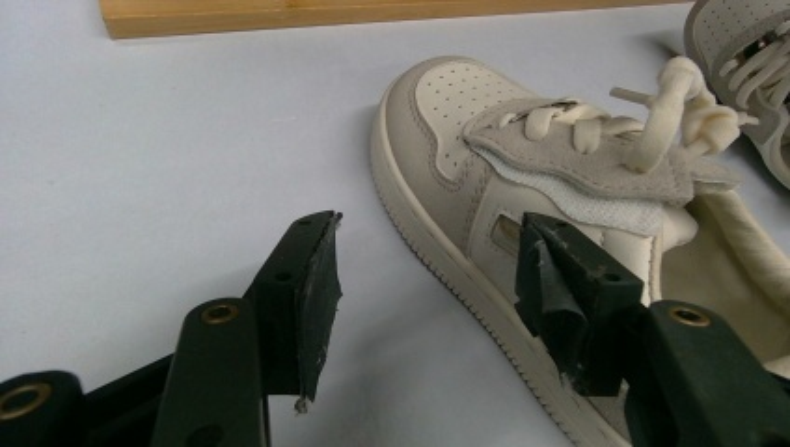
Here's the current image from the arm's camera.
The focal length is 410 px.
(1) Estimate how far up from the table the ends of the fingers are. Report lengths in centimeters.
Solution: 3.3 cm
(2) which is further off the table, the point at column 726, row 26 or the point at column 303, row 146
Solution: The point at column 726, row 26
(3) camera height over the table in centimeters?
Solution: 12.8 cm
